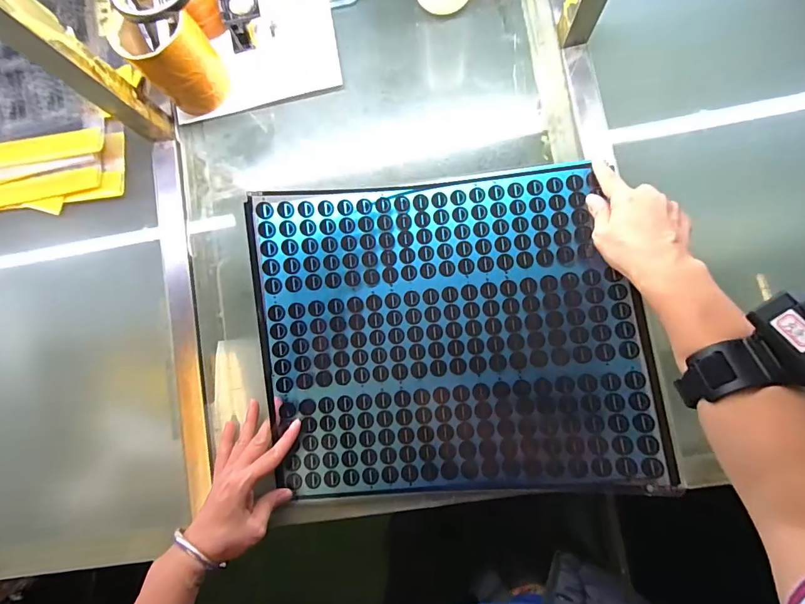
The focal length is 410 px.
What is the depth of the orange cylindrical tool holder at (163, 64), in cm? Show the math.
Endpoints: (116, 11), (221, 104)
Physical size ≈ 15.9 cm
Size in pixels = √((221 − 116)² + (104 − 11)²) = 140 px
Depth = focal length × physical size / size in pixels = 410 × 15.9 / 140 = 46.6 cm
